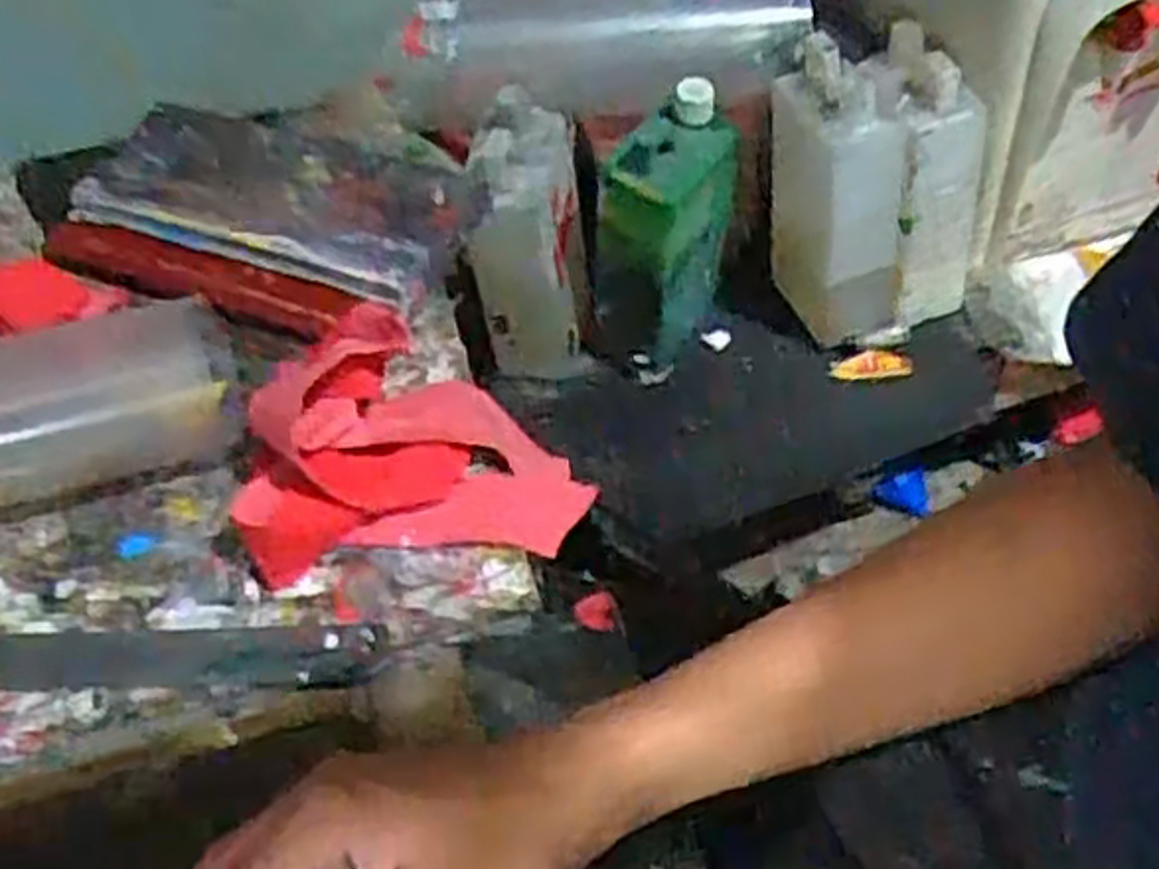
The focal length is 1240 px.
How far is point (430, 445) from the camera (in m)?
0.51
